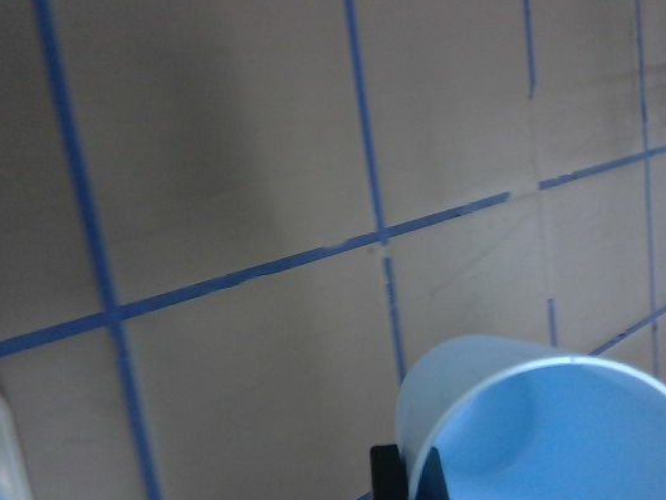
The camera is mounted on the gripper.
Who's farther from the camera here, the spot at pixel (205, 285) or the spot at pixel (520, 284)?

The spot at pixel (520, 284) is more distant.

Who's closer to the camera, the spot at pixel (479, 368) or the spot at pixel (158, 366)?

Going with the spot at pixel (479, 368).

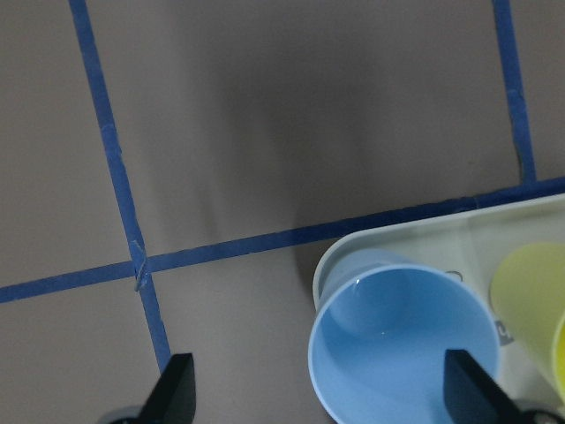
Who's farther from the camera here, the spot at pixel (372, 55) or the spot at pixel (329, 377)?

The spot at pixel (372, 55) is more distant.

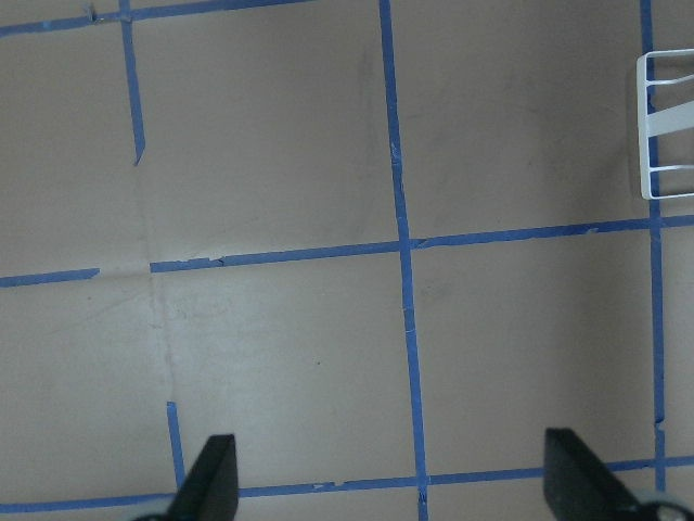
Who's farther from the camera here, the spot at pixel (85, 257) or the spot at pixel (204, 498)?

The spot at pixel (85, 257) is more distant.

